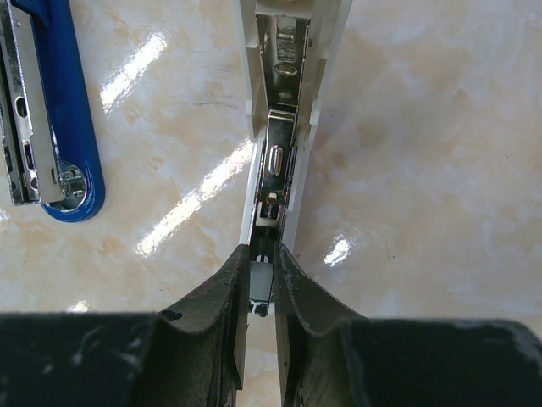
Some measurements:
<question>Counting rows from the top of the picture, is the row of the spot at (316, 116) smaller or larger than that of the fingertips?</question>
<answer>Smaller.</answer>
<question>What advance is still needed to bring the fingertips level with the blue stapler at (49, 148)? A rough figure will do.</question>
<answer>49 millimeters.</answer>
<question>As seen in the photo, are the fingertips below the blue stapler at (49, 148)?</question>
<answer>Yes.</answer>
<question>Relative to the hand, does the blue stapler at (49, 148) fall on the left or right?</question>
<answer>Left.</answer>
